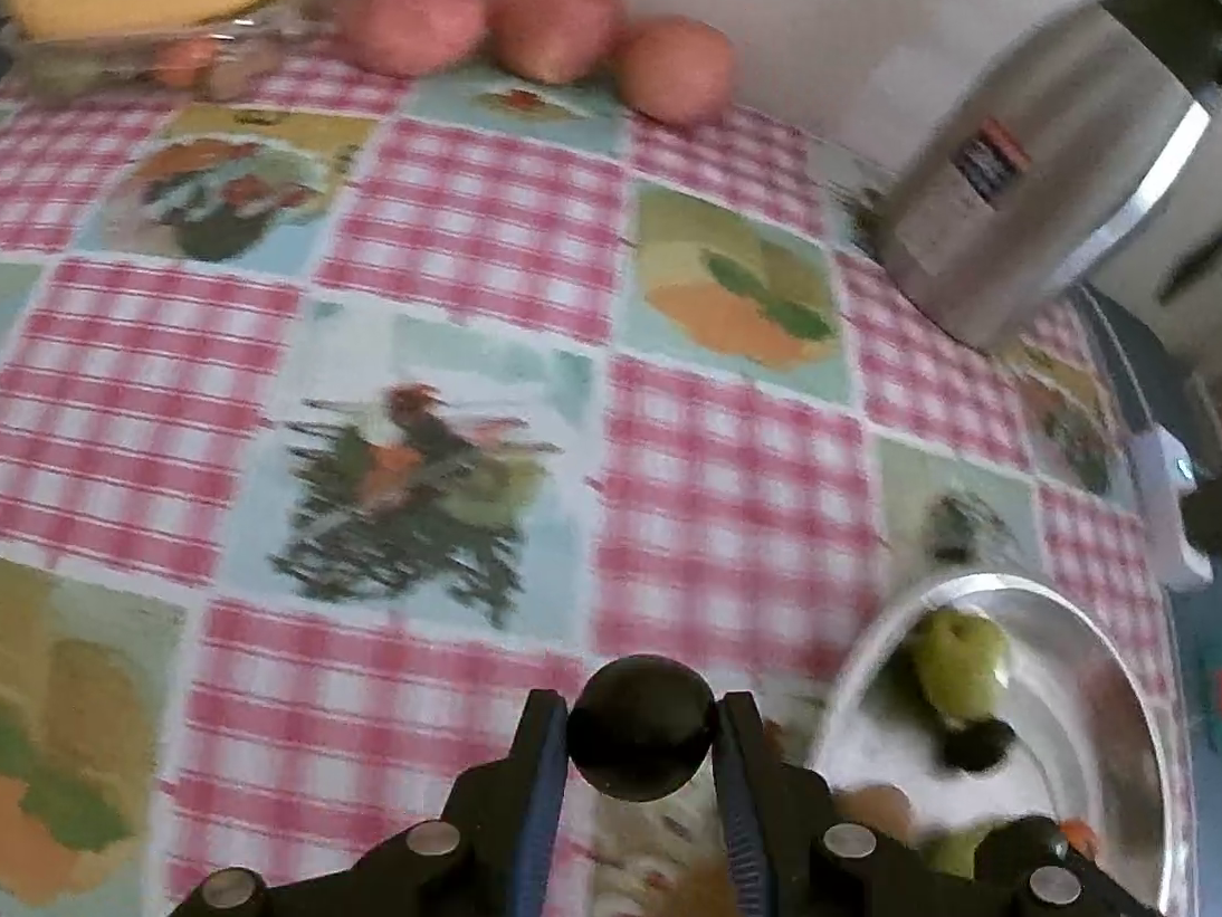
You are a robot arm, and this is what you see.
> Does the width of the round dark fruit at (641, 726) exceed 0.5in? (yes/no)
yes
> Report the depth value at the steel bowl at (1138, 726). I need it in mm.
265mm
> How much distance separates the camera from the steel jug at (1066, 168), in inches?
10.6in
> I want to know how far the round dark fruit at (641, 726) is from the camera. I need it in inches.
4.5in
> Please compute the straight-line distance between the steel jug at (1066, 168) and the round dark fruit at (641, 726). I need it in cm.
35.1cm
